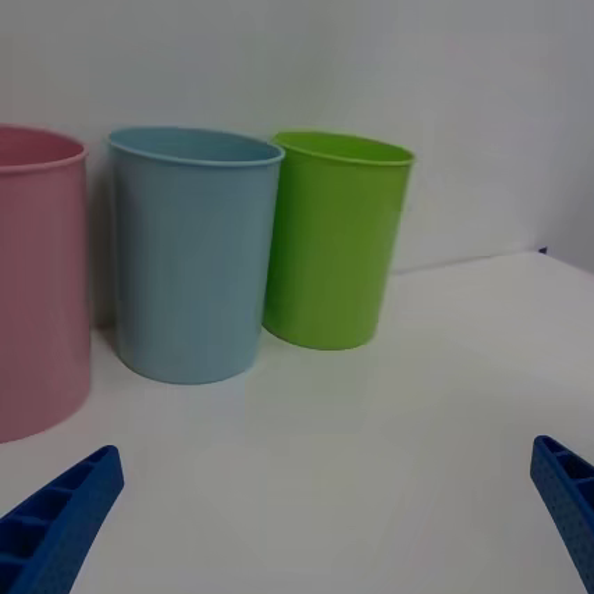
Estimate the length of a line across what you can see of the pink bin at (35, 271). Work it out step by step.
True size: about 25.3 cm
Edge pixels: (45, 131), (45, 429)
Apparent size = 429 - 131 = 298 px
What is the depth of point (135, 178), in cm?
45.8
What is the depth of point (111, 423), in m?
0.48
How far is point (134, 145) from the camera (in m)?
0.54
